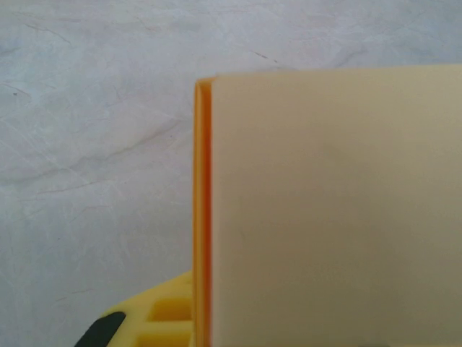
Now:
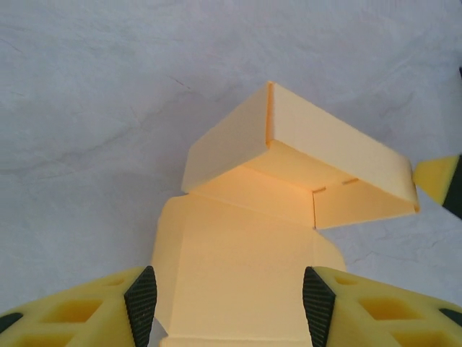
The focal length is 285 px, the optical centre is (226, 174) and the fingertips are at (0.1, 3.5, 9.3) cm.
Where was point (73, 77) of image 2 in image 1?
[118, 63]
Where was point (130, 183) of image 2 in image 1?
[162, 204]
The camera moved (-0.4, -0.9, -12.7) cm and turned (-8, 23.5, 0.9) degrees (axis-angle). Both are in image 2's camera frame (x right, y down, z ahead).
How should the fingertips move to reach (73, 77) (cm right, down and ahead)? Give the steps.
Match in image 1: (118, 63)
Lens distortion: small
Without the rotation = (118, 63) rotated by (8, -23.5, -0.9) degrees = (-74, -29)
Shift in x = -74 - 73 = -147 px
Pixels from centre = -74 - 226 = -300 px
Depth = (focal length * move right - pixels from centre * move ahead) / shift = (285 * (-0.4) - (-300) * (-12.7)) / (-147) = (-114 - 3810) / (-147) = -3924 / (-147) = 26.7 cm
Right of the camera: about -14.5 cm
Down from the camera: about -9.2 cm
From the fingertips = (right, down, depth) - fingertips = (-14.5, -9.2, 26.7) - (0.1, 3.5, 9.3) = (-14.6, -12.7, 17.4) cm
Would closing now pinch that exact spot? no
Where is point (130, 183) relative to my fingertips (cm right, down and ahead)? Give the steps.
Match in image 1: (162, 204)
Lens distortion: small
Without the rotation = (162, 204) rotated by (8, -23.5, -0.9) degrees = (19, 168)
Shift in x = 19 - 130 = -111 px
Pixels from centre = 19 - 226 = -207 px
Depth = (focal length * move right - pixels from centre * move ahead) / shift = (285 * (-0.4) - (-207) * (-12.7)) / (-111) = (-114 - 2628.9) / (-111) = -2742.9 / (-111) = 24.7 cm
Right of the camera = (x - centre x) * depth / focal length = (130 - 226) * 24.7 / 285 = -8.3 cm
Down from the camera = (y - centre y) * depth / focal length = (183 - 174) * 24.7 / 285 = 0.8 cm
From the fingertips = (right, down, depth) - fingertips = (-8.3, 0.8, 24.7) - (0.1, 3.5, 9.3) = (-8.4, -2.7, 15.4) cm
Would closing now pinch that exact spot? no
